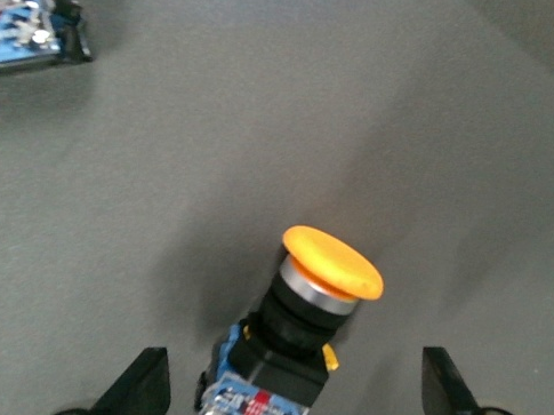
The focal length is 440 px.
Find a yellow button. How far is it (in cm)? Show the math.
Location: (324, 260)
Edge pixels: (283, 235), (381, 294)
Size in the image = √((381 − 283)² + (294 − 235)²) = 114 px
Physical size ≈ 3.8 cm
Distance = focal length × physical size / size in the image = 440 × 3.8 / 114 = 14.7 cm
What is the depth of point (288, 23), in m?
0.15
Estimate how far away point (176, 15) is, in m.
0.14
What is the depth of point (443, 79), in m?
0.17
